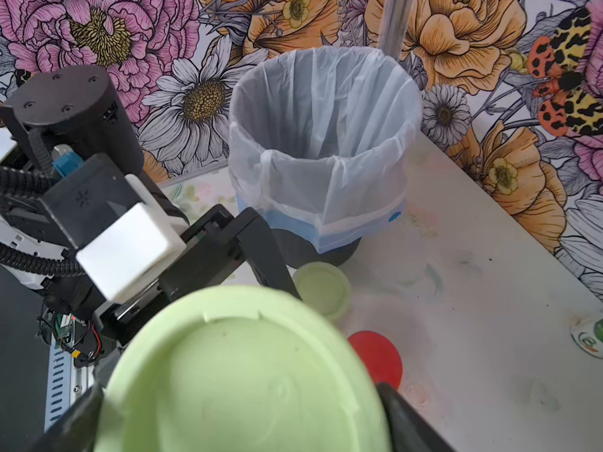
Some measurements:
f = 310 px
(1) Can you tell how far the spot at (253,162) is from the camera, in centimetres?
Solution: Somewhere near 37 cm.
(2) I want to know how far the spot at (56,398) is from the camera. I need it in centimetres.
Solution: 43 cm from the camera.
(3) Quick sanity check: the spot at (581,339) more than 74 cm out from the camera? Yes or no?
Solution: No
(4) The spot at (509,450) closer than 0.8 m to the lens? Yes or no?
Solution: Yes
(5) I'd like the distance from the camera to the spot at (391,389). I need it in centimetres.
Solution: I'd estimate 10 cm.
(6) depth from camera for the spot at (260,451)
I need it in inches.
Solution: 3 in.
